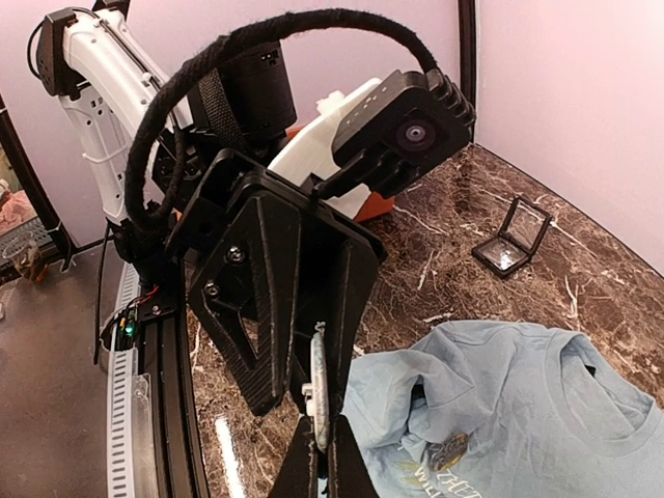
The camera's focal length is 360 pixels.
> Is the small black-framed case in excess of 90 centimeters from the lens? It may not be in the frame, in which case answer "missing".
No
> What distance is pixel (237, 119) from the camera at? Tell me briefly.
Pixel (237, 119) lies at roughly 19.6 centimeters from the camera.
